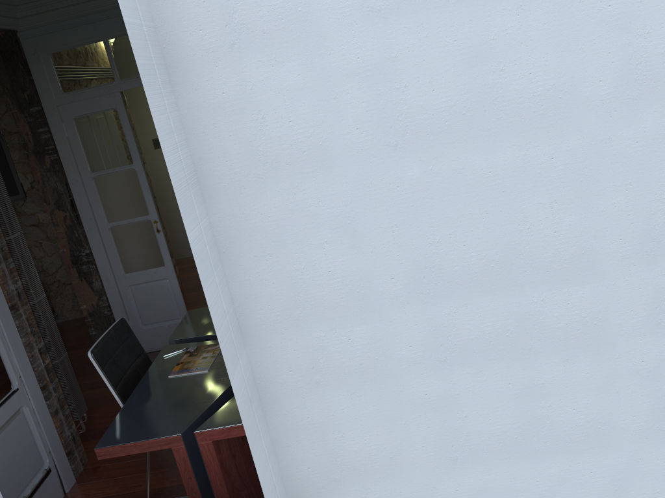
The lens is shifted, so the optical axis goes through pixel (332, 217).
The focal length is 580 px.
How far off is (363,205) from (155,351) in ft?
12.9

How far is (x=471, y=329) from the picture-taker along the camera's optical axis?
1701 millimetres

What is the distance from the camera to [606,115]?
1525 mm

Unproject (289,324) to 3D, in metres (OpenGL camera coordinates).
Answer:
(-0.13, -0.32, -1.72)

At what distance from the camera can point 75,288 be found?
488 centimetres

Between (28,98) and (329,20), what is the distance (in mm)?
3832

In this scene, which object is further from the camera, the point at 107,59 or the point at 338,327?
the point at 107,59

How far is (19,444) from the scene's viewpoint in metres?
3.04

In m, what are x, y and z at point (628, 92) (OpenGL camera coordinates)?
(0.78, 0.33, -1.51)

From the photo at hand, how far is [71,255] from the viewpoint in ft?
15.8

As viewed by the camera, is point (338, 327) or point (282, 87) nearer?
point (282, 87)

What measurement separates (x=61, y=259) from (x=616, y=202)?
588cm

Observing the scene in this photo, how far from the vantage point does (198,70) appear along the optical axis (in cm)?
154

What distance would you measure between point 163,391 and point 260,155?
175cm

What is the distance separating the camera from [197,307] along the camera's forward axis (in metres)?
5.83

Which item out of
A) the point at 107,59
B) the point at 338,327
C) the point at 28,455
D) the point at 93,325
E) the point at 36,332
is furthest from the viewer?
the point at 93,325

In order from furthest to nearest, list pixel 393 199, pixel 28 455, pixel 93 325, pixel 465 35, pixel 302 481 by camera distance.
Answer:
pixel 93 325 → pixel 28 455 → pixel 302 481 → pixel 393 199 → pixel 465 35

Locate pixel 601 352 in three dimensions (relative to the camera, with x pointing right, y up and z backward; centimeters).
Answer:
(80, -40, -170)

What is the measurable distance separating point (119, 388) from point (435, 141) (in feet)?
7.33

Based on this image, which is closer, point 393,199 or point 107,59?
point 393,199

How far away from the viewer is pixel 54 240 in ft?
20.0

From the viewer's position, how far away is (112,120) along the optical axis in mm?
4499

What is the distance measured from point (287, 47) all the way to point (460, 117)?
0.50 metres
